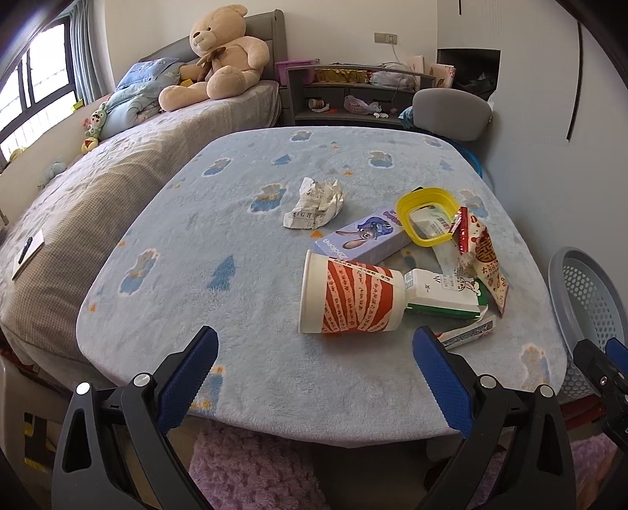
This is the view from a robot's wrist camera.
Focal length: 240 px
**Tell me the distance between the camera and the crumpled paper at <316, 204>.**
The scene depth at the crumpled paper at <316, 204> is 11.9 inches.

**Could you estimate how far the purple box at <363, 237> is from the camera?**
The camera is separated from the purple box at <363, 237> by 9.7 inches.

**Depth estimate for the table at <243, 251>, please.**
As far as I can tell, the table at <243, 251> is 11.4 inches from the camera.

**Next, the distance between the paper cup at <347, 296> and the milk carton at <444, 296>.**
The milk carton at <444, 296> lies at a distance from the paper cup at <347, 296> of about 3.9 inches.

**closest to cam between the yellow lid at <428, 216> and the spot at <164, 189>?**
In the comparison between the yellow lid at <428, 216> and the spot at <164, 189>, the closer to the camera is the yellow lid at <428, 216>.

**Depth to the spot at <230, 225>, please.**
Along the camera's viewing axis, the spot at <230, 225> is 12.8 inches out.

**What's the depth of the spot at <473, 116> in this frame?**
The scene depth at the spot at <473, 116> is 26.5 inches.

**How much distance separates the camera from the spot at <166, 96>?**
The range from the camera to the spot at <166, 96> is 35.1 inches.

